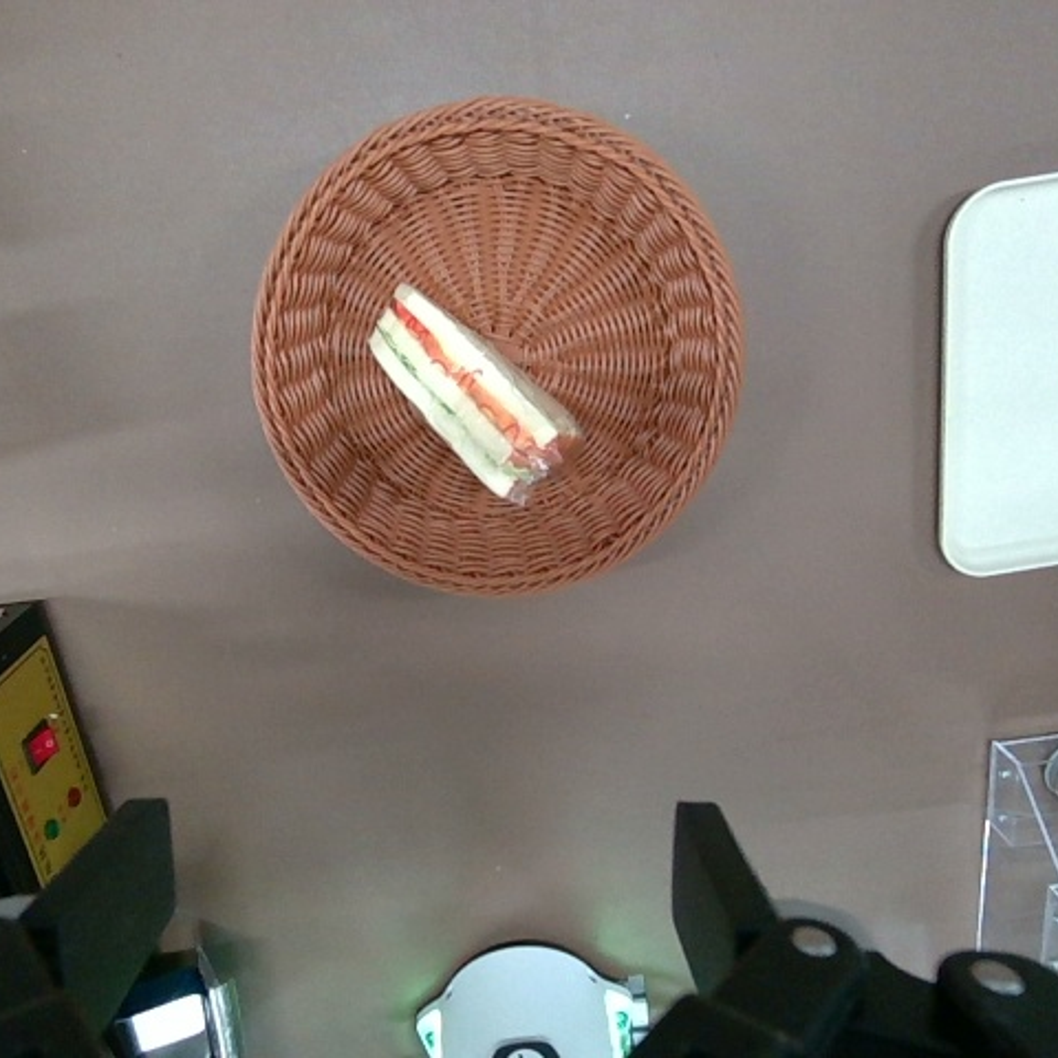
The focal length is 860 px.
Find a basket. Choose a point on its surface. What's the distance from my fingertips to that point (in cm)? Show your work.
Where the fingertips would meet: at (429, 814), depth ≈ 16.3 cm
Basket: at (543, 225), depth ≈ 52.3 cm
Forward = object depth − fingertip depth = 52.3 − 16.3 = 36.0 cm
Right of the fingertips ≈ 4.3 cm
Down from the fingertips ≈ -24.5 cm
Total distance = √(forward² + right² + down²) = √(36.0² + 4.3² + (-24.5)²) = 43.8 cm
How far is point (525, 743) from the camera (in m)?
0.66
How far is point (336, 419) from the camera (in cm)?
56.0
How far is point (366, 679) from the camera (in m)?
0.64
